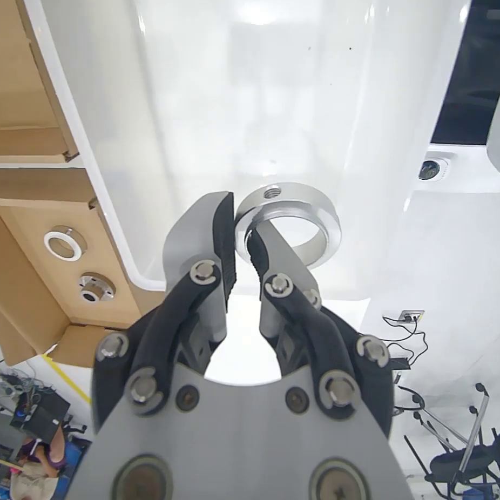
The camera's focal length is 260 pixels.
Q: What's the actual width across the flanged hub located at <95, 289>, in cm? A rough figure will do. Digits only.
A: 5
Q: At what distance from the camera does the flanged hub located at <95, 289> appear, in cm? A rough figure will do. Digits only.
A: 37
